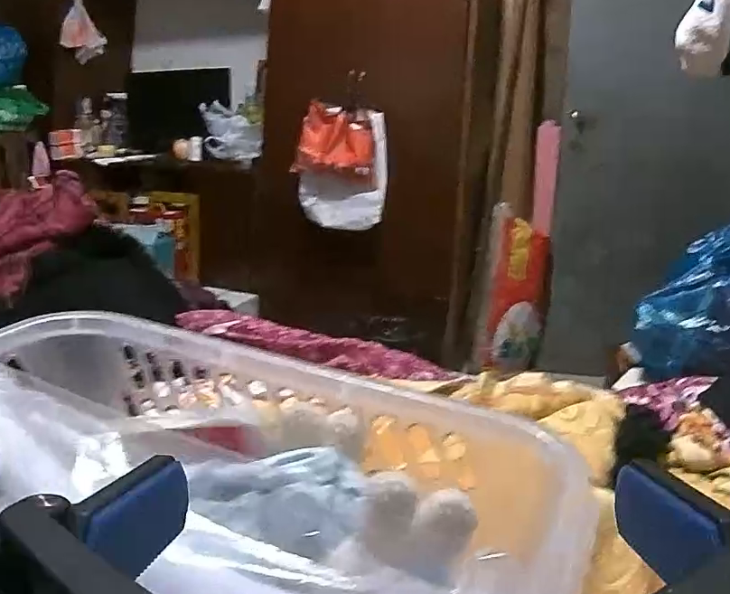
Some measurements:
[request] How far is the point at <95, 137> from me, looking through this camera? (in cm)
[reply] about 298.4 cm
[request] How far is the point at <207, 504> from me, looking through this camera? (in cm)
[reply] about 21.3 cm
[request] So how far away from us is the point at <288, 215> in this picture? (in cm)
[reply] about 254.6 cm
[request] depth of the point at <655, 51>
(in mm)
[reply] about 2234 mm
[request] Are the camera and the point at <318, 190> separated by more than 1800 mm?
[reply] yes
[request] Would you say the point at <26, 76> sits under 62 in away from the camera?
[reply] no
